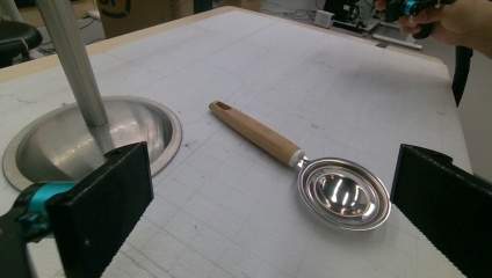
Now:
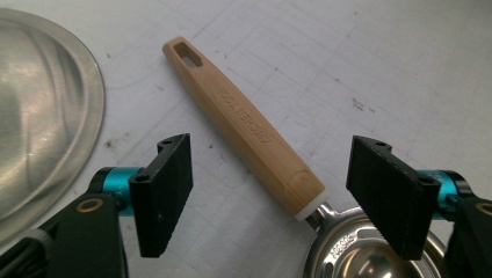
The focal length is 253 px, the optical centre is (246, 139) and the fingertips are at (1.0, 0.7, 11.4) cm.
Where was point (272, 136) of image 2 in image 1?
[271, 130]
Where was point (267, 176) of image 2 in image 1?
[272, 146]
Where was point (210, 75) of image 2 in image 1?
[236, 112]
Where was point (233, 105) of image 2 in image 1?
[250, 121]
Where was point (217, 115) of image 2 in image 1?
[242, 126]
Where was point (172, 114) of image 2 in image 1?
[217, 132]
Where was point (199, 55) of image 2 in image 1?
[228, 105]
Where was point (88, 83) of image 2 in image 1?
[172, 121]
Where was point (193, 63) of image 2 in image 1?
[226, 109]
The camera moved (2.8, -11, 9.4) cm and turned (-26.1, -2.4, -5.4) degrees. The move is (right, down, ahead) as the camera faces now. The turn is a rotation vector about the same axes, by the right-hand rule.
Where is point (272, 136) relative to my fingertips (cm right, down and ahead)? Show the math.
Match in image 1: (271, 130)
Lens distortion: small
With the camera's turn undone = (271, 130) rotated by (26.1, 2.4, 5.4) degrees = (293, 7)
Shift in y = 7 - 136 = -129 px
Pixels from centre = 7 - 139 = -132 px
Depth = (focal length * move down - pixels from centre * move ahead) / shift = (253 * (-11) - (-132) * 9.4) / (-129) = (-2783 - (-1240.8)) / (-129) = -1542.2 / (-129) = 12.0 cm
Right of the camera = (x - centre x) * depth / focal length = (272 - 246) * 12.0 / 253 = 1.2 cm
Down from the camera = (y - centre y) * depth / focal length = (136 - 139) * 12.0 / 253 = -0.1 cm
Offset = (right, down, depth) - fingertips = (1.2, -0.1, 12.0) - (1.0, 0.7, 11.4) = (0.2, -0.8, 0.6) cm
Would closing now pinch that exact spot? maybe
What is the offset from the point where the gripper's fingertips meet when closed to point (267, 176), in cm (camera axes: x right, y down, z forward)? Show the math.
Match in image 1: (272, 146)
Lens distortion: small
With the camera's turn undone = (272, 146) rotated by (26.1, 2.4, 5.4) degrees = (291, 27)
Shift in y = 27 - 176 = -149 px
Pixels from centre = 27 - 139 = -112 px
Depth = (focal length * move down - pixels from centre * move ahead) / shift = (253 * (-11) - (-112) * 9.4) / (-149) = (-2783 - (-1052.8)) / (-149) = -1730.2 / (-149) = 11.6 cm
Right of the camera = (x - centre x) * depth / focal length = (267 - 246) * 11.6 / 253 = 1.0 cm
Down from the camera = (y - centre y) * depth / focal length = (176 - 139) * 11.6 / 253 = 1.7 cm
Offset = (right, down, depth) - fingertips = (1.0, 1.7, 11.6) - (1.0, 0.7, 11.4) = (0.0, 1.0, 0.2) cm
Would closing now pinch that exact spot? yes
